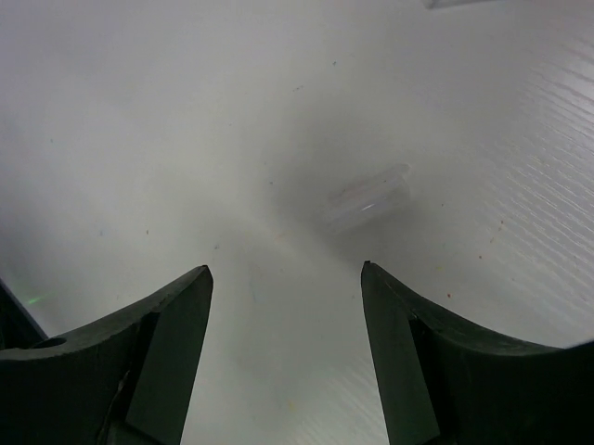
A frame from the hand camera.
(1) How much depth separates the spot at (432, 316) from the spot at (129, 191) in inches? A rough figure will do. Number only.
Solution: 6
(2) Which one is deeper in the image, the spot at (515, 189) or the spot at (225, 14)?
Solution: spot at (225, 14)
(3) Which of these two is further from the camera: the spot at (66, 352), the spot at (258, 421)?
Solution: spot at (258, 421)
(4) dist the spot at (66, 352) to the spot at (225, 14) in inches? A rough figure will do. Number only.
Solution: 7
